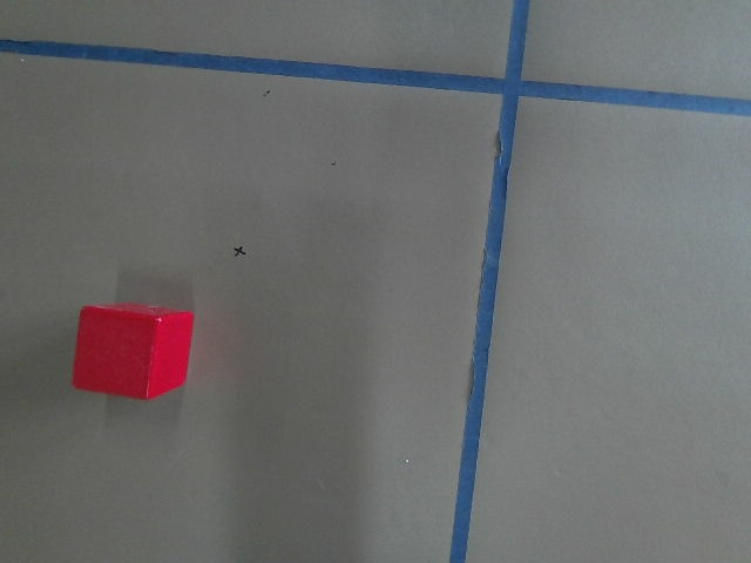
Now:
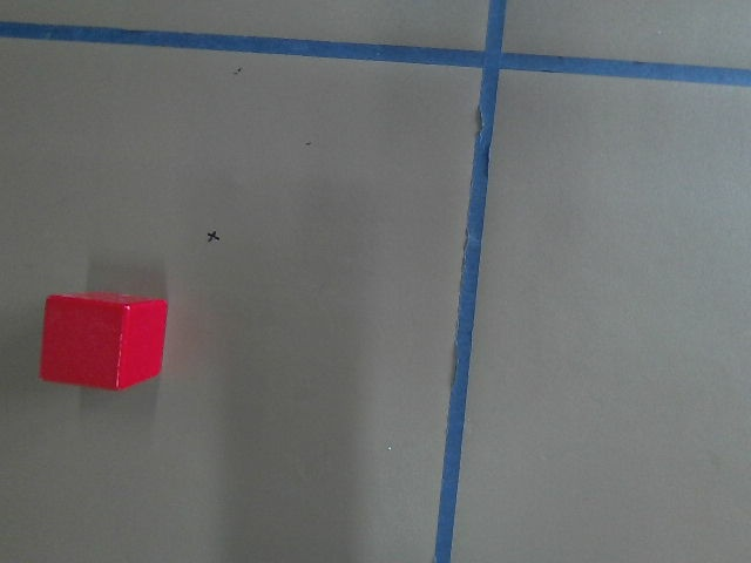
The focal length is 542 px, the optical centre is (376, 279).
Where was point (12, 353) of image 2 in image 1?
[40, 361]
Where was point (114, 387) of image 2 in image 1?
[143, 396]
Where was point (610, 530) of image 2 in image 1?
[621, 545]
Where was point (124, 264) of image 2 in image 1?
[153, 276]
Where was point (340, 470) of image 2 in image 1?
[358, 481]
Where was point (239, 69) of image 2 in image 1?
[268, 92]
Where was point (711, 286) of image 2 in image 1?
[721, 309]
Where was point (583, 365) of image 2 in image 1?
[596, 383]
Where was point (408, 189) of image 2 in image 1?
[429, 209]
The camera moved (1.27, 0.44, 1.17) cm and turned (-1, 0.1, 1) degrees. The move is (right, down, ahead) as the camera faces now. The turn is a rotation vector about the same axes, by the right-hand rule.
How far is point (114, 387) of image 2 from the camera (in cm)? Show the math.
Match in image 1: (143, 396)
Lens distortion: small
With the camera's turn undone = (143, 396) rotated by (1, -0.1, -1) degrees = (145, 390)
Disparity in x = 145 − 114 = 31 px
Pixels from centre = 145 − 376 = -231 px
Depth = (focal length × move right − pixels from centre × move ahead) ÷ disparity = (542 × 1.27 − (-231) × 1.17) ÷ 31 = (688.34 − (-270.27)) ÷ 31 = 958.61 ÷ 31 = 30.9 cm
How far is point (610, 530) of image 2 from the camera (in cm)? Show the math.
Match in image 1: (621, 545)
Lens distortion: small
With the camera's turn undone = (621, 545) rotated by (1, -0.1, -1) degrees = (622, 529)
Disparity in x = 622 − 610 = 12 px
Pixels from centre = 622 − 376 = 246 px
Depth = (focal length × move right − pixels from centre × move ahead) ÷ disparity = (542 × 1.27 − 246 × 1.17) ÷ 12 = (688.34 − 287.82) ÷ 12 = 400.52 ÷ 12 = 33.4 cm
